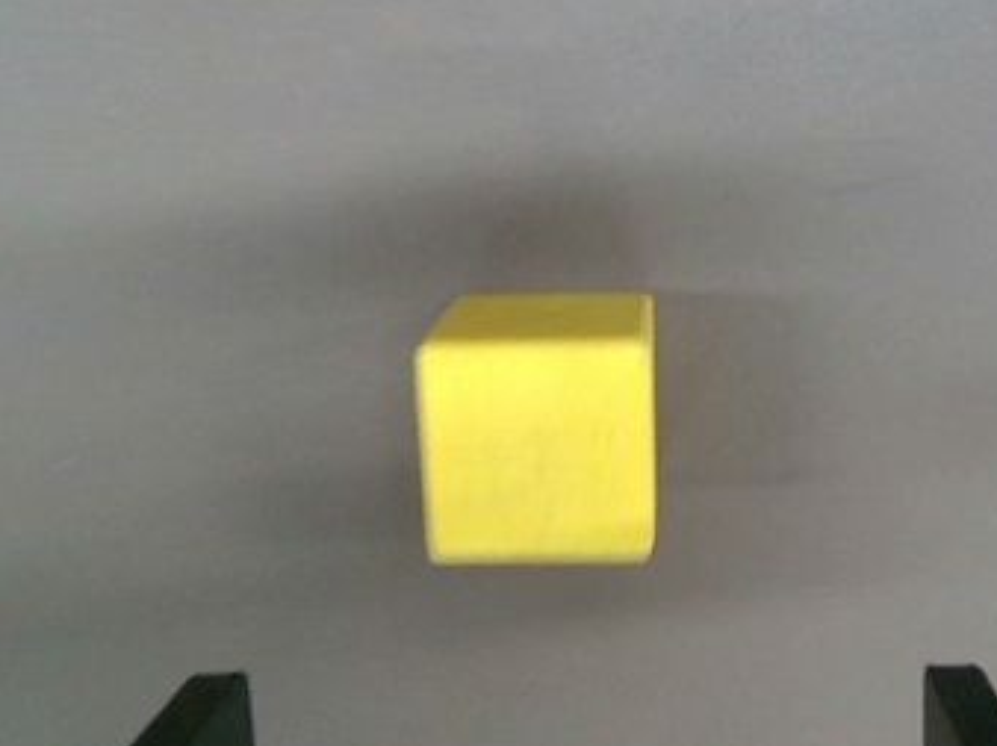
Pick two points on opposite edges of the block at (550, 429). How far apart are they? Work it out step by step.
Physical size: about 5.3 cm
Opposite edges: (417, 429), (656, 429)
Size in the image = 656 - 417 = 239 px
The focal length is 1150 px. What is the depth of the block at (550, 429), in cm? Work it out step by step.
Distance from the camera = focal length * physical size / size in the image = 1150 * 5.3 / 239 = 25.5 cm
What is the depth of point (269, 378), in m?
0.29
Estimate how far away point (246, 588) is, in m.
0.31
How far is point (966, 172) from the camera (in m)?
0.28
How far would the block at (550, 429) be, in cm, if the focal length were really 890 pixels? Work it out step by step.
Distance from the camera = focal length * physical size / size in the image = 890 * 5.3 / 239 = 19.7 cm
